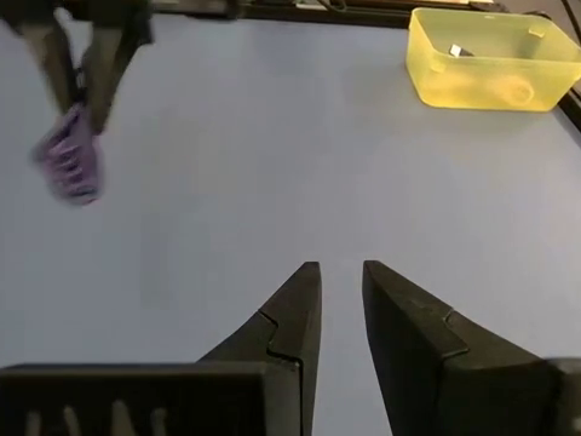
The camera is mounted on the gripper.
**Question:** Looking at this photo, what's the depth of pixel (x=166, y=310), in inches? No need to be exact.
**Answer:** 11 in

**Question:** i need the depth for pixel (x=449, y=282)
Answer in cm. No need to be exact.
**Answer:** 29 cm

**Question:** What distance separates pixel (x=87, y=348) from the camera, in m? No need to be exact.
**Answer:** 0.25 m

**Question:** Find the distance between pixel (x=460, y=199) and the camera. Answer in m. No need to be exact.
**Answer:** 0.35 m

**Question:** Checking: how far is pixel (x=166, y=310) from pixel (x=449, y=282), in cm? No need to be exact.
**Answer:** 20 cm

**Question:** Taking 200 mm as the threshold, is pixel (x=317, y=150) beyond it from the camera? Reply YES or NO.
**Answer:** YES

